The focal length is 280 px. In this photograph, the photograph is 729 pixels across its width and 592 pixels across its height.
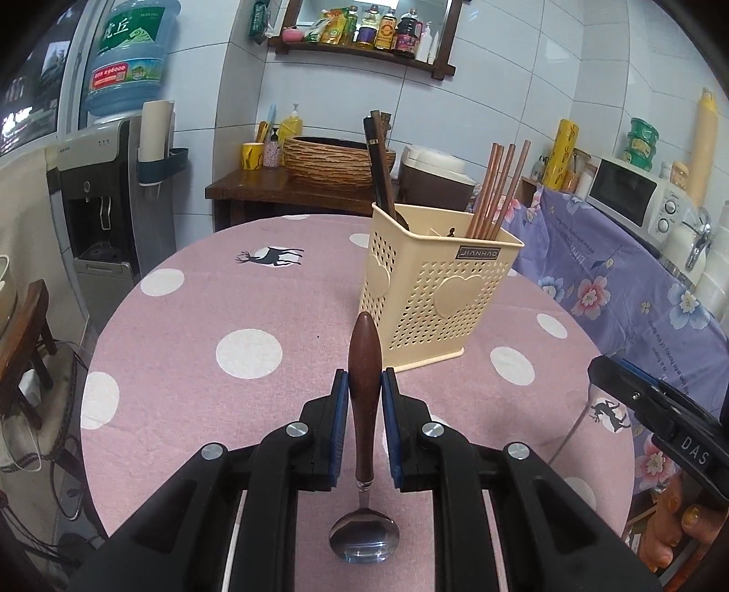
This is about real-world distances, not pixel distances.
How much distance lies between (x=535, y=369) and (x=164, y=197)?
1.054 metres

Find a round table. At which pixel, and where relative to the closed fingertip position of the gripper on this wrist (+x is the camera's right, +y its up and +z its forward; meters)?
(191, 318), offset (-0.203, 0.019, 0.152)

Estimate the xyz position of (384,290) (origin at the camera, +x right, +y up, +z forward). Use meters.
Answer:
(0.016, 0.012, 0.229)

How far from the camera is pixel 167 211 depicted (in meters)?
0.735

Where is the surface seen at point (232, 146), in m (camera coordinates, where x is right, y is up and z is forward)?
(-0.476, 0.570, 0.801)

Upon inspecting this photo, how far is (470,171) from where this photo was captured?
1.146 meters

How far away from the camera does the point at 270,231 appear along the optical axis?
0.497 metres

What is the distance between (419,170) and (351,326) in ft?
1.904

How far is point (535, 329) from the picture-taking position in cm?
40.8

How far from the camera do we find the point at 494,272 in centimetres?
24.3

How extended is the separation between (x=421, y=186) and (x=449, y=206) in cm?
10.7

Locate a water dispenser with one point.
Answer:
[105, 191]

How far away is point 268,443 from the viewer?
2.71 inches

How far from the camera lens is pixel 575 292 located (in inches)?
30.24

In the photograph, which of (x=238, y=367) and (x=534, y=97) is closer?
(x=238, y=367)

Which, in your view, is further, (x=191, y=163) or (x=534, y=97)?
(x=534, y=97)

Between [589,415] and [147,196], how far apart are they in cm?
106.1

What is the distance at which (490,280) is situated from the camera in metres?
0.250

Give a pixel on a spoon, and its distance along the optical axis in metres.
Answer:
[364, 401], 0.118 metres

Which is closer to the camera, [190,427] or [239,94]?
[190,427]
